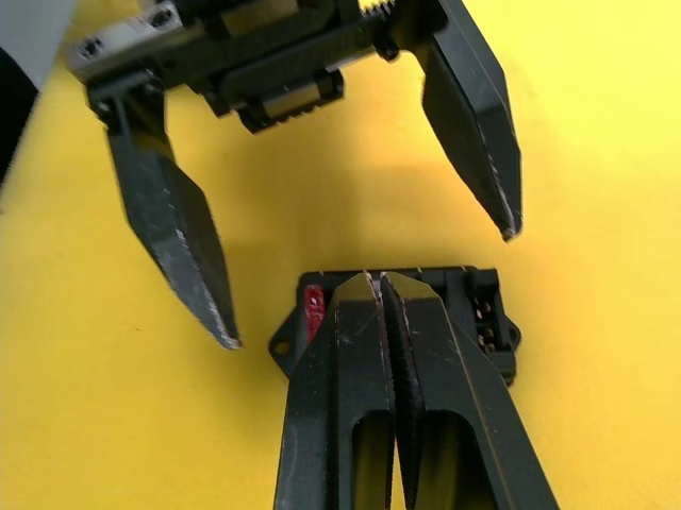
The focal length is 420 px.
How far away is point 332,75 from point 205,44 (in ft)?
0.15

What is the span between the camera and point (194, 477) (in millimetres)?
121

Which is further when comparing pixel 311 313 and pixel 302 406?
pixel 311 313

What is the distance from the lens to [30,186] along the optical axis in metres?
0.16

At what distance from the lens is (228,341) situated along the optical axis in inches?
3.88

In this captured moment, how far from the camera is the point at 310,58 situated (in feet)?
0.44

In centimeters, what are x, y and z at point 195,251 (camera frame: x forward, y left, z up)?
(10.1, 3.6, 0.1)

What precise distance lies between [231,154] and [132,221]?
72 mm

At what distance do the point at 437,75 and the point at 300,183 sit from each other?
6.7 centimetres

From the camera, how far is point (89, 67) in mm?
110

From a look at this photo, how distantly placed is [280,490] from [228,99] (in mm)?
120

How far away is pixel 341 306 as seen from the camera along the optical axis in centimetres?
7.8

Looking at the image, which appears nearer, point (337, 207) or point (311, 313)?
point (311, 313)

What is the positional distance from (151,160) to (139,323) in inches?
2.46

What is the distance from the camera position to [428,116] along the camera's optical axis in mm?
137

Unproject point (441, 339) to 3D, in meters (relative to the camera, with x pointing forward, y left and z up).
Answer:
(0.069, -0.017, -0.014)

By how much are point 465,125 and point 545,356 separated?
0.258 feet

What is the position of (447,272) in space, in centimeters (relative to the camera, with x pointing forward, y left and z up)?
(13.9, -3.5, -0.6)

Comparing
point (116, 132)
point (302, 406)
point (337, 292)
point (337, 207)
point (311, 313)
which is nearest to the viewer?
point (302, 406)

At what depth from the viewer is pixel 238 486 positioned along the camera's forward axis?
0.393 ft

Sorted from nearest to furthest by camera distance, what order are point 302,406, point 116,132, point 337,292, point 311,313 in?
point 302,406, point 337,292, point 116,132, point 311,313

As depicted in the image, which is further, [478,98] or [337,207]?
[337,207]

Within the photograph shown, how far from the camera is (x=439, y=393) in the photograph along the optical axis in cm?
6.1
